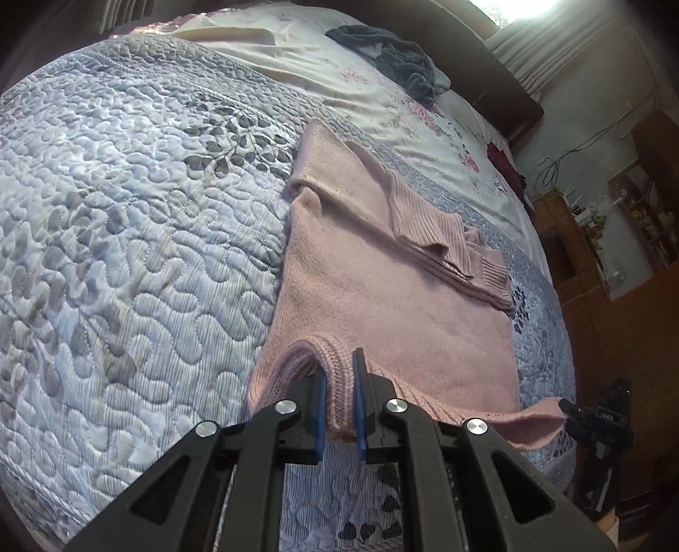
### the surface at (x=486, y=130) further from lens than the surface at (x=503, y=398)
Return a boolean.
true

### The sweater at pixel (x=382, y=306) is it farther from camera than the floral sheet at pixel (x=382, y=98)? Return a boolean.
false

### Which is the far one, the surface at (x=357, y=388) or the pale blue quilted bedspread at pixel (x=127, y=238)?
the pale blue quilted bedspread at pixel (x=127, y=238)

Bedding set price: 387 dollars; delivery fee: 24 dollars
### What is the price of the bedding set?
387 dollars

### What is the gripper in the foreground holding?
The ribbed edge of a pink sweater

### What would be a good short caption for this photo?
Robot gripper folding a garment on a bed

### How far off is the surface at (x=252, y=114) from whoever took this picture? Measure in cm. A rough figure will do. Write numbers in words.
thirty centimetres

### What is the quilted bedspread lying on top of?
The bed

